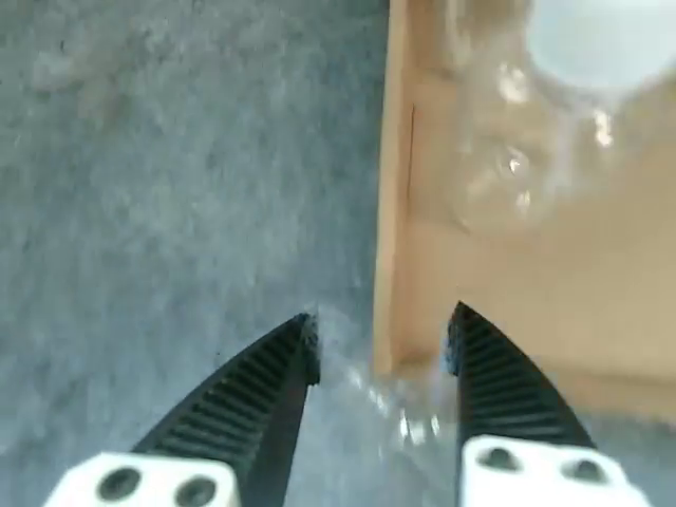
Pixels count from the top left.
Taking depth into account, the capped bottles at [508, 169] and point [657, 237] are 5.6 cm apart.
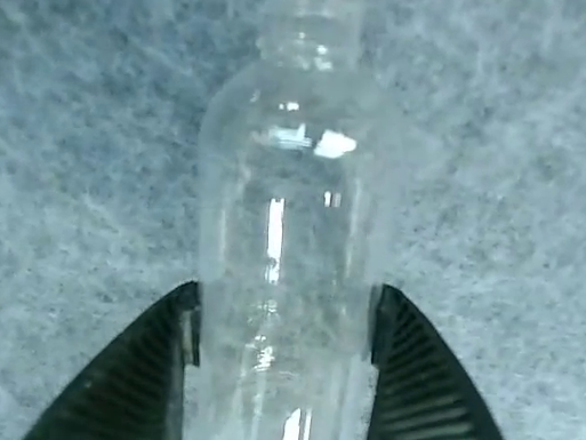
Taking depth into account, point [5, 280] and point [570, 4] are 15.5 cm apart.
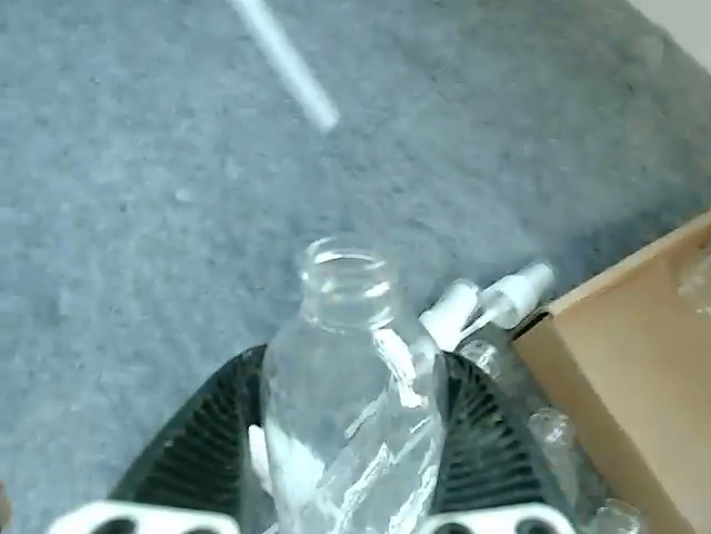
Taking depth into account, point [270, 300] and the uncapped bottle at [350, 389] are 13.7 cm apart.
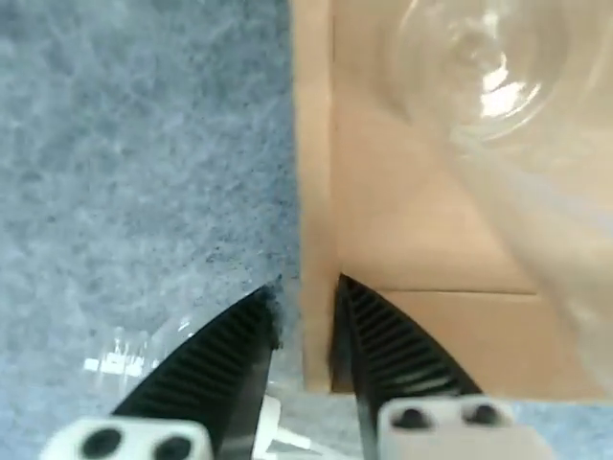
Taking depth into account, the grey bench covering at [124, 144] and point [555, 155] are 10.9 cm apart.
